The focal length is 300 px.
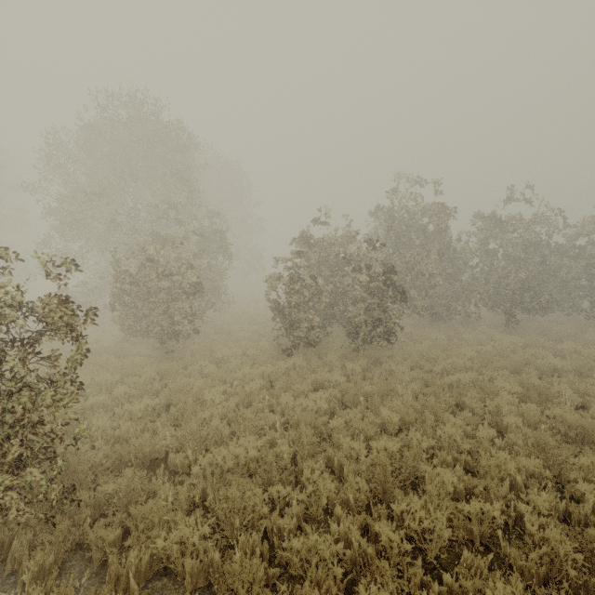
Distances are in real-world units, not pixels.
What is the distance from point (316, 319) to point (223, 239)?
8763 mm

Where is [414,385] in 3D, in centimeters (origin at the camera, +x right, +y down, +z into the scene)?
(332, 250, 845)

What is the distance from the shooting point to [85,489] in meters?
4.91

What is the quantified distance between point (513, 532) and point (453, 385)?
14.5ft

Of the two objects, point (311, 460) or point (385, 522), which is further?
point (311, 460)

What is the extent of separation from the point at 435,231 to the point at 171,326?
43.8ft

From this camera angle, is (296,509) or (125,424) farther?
(125,424)

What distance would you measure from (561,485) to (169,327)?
1121 cm

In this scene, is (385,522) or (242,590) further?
(385,522)

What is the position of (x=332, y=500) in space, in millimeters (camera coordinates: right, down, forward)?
(547, 3185, 4664)

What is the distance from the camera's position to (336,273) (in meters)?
13.5

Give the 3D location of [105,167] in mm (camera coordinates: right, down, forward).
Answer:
(-10557, -7132, 16359)

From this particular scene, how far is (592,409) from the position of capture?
7133 mm

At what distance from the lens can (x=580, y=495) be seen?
189 inches

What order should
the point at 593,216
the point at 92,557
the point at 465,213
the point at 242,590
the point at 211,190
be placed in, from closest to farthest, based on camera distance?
the point at 242,590, the point at 92,557, the point at 593,216, the point at 211,190, the point at 465,213

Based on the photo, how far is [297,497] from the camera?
4.77 meters

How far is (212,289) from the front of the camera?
17672 millimetres

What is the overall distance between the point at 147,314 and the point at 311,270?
6996 mm

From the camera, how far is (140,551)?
11.6ft

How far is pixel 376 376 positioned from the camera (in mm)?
9180

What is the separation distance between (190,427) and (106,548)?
2136 millimetres

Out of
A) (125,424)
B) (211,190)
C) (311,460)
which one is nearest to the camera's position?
(311,460)

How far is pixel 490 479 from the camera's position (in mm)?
4645
